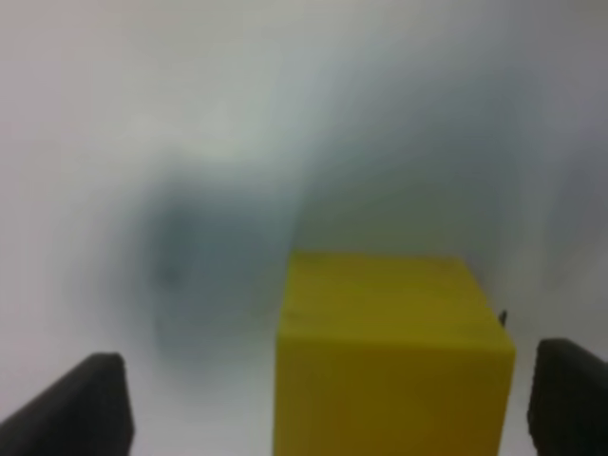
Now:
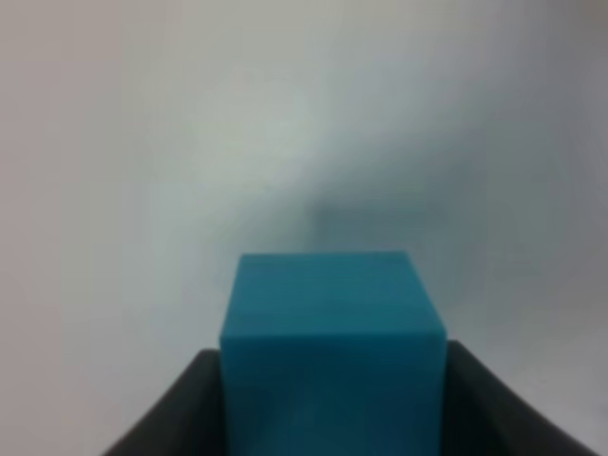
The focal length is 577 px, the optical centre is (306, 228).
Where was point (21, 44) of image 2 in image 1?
out of view
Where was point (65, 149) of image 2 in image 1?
out of view
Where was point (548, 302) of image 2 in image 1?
out of view
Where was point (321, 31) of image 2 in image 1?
out of view
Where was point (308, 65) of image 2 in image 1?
out of view
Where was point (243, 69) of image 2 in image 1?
out of view
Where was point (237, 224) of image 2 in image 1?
out of view
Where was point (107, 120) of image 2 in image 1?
out of view
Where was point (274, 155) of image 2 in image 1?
out of view
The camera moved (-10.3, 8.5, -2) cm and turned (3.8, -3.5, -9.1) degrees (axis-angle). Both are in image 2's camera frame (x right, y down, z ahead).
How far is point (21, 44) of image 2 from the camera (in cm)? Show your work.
Same point in image 1: out of view, so can't triangulate
Depth by eye ≈ 17.8 cm
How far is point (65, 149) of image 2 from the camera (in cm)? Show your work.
Same point in image 1: out of view, so can't triangulate
Depth by eye ≈ 18.5 cm
